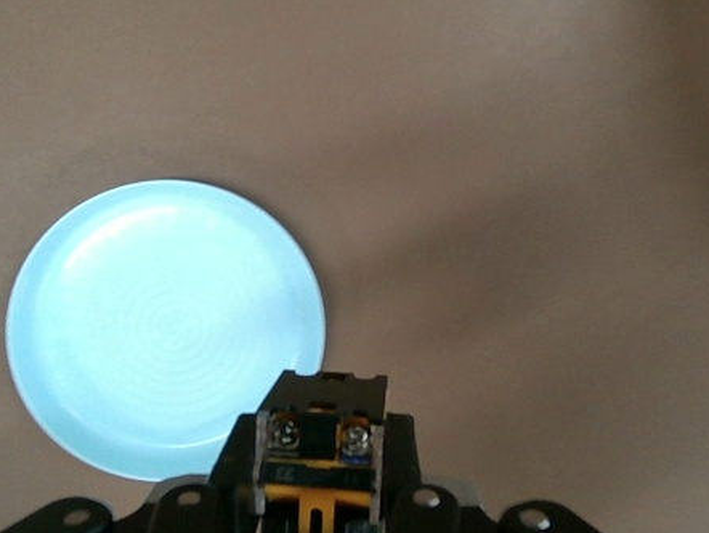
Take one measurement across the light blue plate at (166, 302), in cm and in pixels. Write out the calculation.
True size ≈ 18.5 cm
Edges: (43, 429), (272, 217)
Size in pixels = √((272 − 43)² + (429 − 217)²) = 312 px
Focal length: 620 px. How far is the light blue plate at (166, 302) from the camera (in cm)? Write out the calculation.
Distance = focal length × true size ÷ size in pixels = 620 × 18.5 ÷ 312 = 36.8 cm
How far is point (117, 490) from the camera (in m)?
0.393
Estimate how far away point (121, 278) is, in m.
0.375
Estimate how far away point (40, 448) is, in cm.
38.3
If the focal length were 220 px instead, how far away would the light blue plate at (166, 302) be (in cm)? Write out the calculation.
Distance = focal length × true size ÷ size in pixels = 220 × 18.5 ÷ 312 = 13.0 cm
